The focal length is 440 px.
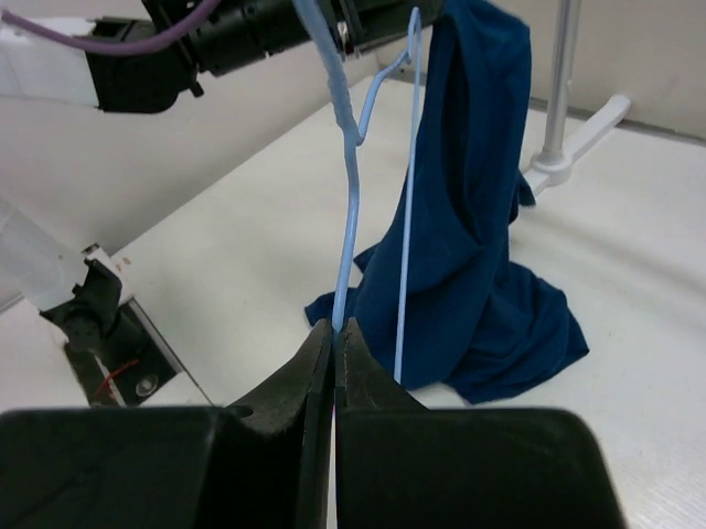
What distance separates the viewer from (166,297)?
683mm

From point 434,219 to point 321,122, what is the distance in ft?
1.99

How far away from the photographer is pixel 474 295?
16.47 inches

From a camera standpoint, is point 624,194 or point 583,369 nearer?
point 583,369

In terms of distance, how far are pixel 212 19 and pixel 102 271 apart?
1.168 ft

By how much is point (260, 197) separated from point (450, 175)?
480 millimetres

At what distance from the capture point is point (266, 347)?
0.57 m

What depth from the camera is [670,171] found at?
1.910ft

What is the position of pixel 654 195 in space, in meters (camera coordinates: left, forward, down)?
(-0.390, 0.561, -0.094)

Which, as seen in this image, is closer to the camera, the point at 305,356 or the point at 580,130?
the point at 305,356

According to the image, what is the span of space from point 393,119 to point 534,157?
0.32 metres

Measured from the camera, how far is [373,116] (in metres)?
0.88

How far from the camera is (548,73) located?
735 millimetres

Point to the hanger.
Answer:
[353,187]

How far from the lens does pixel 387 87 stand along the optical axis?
0.95 m

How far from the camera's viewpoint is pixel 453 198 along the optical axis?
40.1 centimetres

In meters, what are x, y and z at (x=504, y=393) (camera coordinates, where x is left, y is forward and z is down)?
(-0.151, 0.438, 0.127)

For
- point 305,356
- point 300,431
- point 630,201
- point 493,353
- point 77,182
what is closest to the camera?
point 300,431
